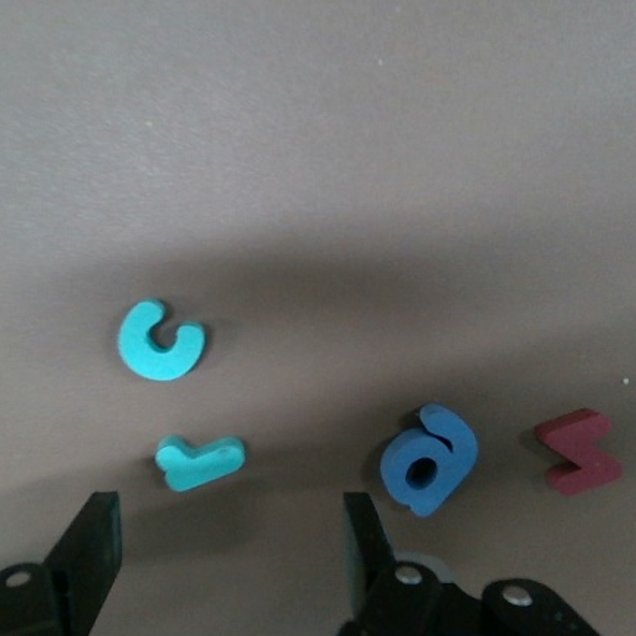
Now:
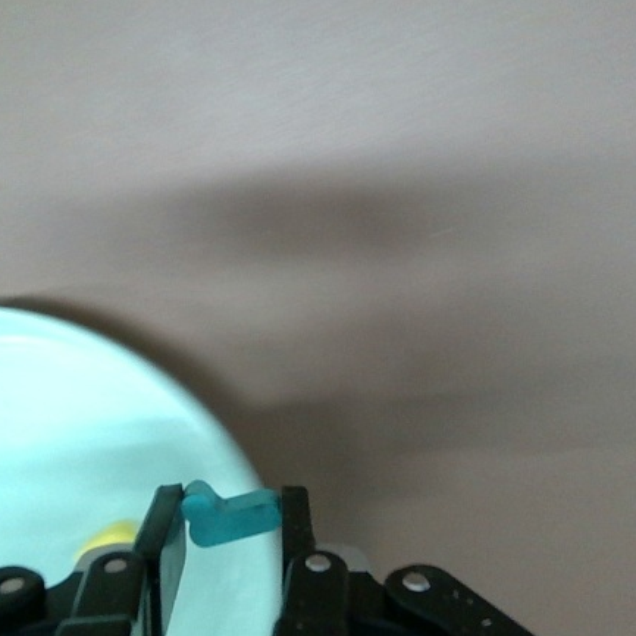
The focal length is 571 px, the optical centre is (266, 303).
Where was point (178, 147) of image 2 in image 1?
out of view
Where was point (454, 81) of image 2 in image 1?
out of view
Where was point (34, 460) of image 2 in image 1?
out of view
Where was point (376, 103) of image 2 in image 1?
out of view
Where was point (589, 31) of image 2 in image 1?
out of view
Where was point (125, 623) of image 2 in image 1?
on the gripper
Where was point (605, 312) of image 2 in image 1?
out of view
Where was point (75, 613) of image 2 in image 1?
on the gripper
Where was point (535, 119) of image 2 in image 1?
out of view
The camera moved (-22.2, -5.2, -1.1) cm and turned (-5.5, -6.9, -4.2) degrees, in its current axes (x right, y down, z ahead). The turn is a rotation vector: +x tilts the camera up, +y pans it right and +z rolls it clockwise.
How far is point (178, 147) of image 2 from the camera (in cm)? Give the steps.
In image 1: out of view, so can't triangulate
Depth ≈ 18.9 cm
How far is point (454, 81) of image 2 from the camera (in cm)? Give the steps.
In image 1: out of view, so can't triangulate
Depth ≈ 17.7 cm
